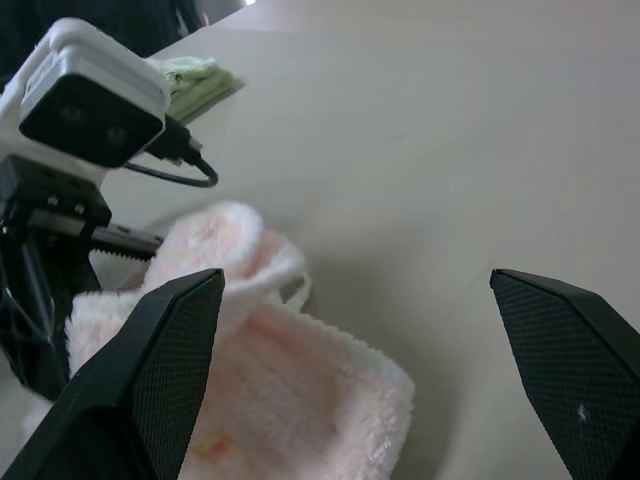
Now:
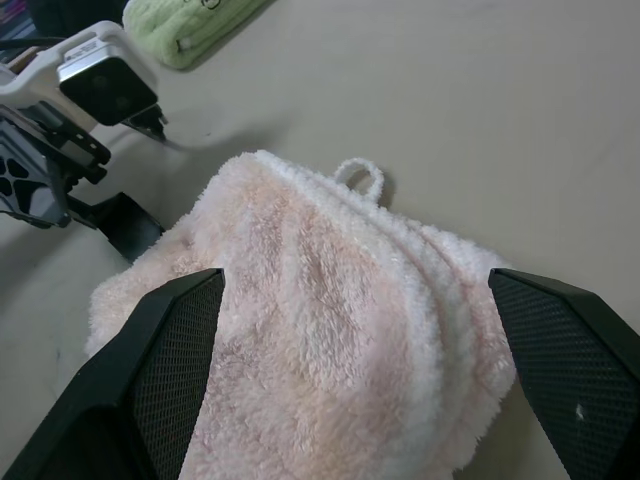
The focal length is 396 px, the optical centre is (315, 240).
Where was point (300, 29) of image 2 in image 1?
[243, 131]
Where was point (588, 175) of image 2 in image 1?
[469, 288]
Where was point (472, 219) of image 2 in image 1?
[383, 321]
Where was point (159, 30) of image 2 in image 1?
hidden
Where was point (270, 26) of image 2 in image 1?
[215, 123]
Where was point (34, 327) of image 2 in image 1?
out of view
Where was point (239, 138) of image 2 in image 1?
hidden
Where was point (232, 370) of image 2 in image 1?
hidden
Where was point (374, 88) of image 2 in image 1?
[306, 195]
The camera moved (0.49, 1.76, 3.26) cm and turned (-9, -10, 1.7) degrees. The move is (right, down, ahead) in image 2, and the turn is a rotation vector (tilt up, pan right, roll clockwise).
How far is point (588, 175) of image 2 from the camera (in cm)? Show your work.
Same point in image 1: (469, 288)
Lens distortion: small
Corrected for the turn = (469, 288) rotated by (9, 10, -1.7) degrees = (555, 221)
Shift in y = 221 - 175 = 46 px
Pixels from centre = 221 - 240 = -19 px
Depth = (focal length × move down - pixels from centre × move ahead) / shift = (396 × 1.76 - (-19) × 3.26) / 46 = (696.96 - (-61.94)) / 46 = 758.9 / 46 = 16.5 cm
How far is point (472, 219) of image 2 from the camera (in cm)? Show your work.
Same point in image 1: (383, 321)
Lens distortion: small
Corrected for the turn = (383, 321) rotated by (9, 10, -1.7) degrees = (457, 257)
Shift in y = 257 - 219 = 38 px
Pixels from centre = 257 - 240 = 17 px
Depth = (focal length × move down - pixels from centre × move ahead) / shift = (396 × 1.76 - 17 × 3.26) / 38 = (696.96 - 55.42) / 38 = 641.54 / 38 = 16.9 cm
